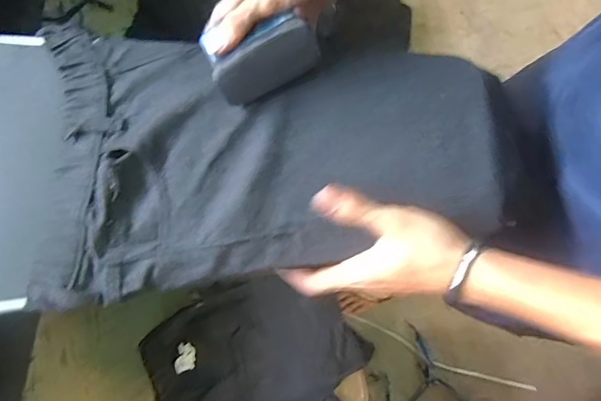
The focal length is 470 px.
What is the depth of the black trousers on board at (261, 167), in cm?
42.1
